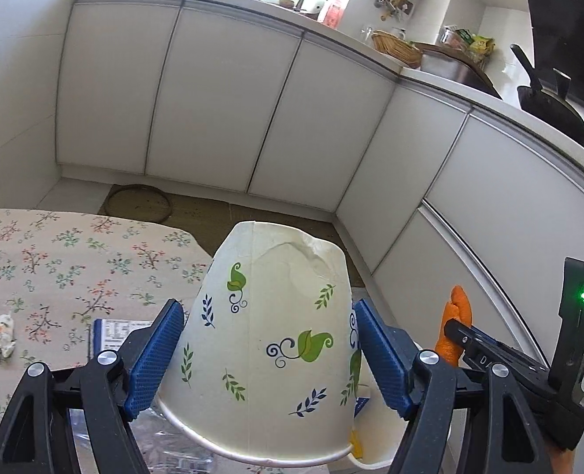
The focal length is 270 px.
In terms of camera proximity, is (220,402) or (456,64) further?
(456,64)

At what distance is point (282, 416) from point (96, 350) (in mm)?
278

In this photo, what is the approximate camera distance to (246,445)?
6.8 centimetres

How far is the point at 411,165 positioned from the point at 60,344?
0.950 meters

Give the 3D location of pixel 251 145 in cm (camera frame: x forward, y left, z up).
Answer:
(92.0, 14.1, 32.3)

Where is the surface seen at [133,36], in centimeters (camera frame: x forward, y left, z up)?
(56.0, 47.5, 62.8)

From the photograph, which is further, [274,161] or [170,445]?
[274,161]

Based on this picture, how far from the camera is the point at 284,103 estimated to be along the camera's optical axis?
0.845m

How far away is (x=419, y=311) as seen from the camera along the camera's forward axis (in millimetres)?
685

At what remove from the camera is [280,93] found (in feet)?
2.693

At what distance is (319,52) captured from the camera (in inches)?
29.54

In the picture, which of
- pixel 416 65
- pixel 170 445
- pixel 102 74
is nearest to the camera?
pixel 170 445

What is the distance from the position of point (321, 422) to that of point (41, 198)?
1.112 meters

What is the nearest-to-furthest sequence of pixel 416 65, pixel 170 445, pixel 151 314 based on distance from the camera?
pixel 170 445
pixel 151 314
pixel 416 65

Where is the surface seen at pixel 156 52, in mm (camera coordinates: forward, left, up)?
(621, 409, 579)

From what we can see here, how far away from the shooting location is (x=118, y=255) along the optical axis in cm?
35.8

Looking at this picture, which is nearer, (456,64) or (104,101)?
(456,64)

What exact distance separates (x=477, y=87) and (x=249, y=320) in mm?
976

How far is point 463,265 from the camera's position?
22.88 inches

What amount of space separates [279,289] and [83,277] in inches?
14.07

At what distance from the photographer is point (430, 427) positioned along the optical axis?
0.153 feet

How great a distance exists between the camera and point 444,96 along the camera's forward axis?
2.168 ft

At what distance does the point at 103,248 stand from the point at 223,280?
36.9 cm
